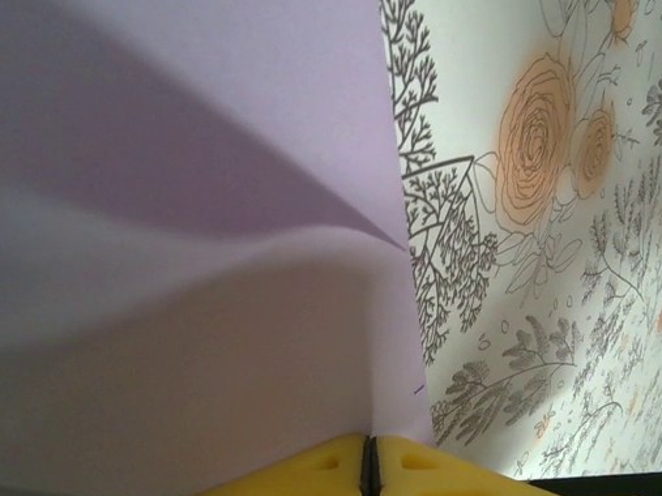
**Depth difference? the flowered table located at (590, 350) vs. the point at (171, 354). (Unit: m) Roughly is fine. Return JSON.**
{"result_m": 0.14}

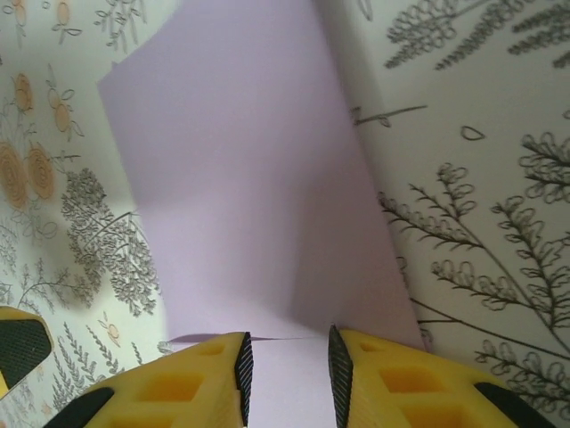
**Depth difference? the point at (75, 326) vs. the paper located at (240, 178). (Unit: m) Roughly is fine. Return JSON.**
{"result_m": 0.09}

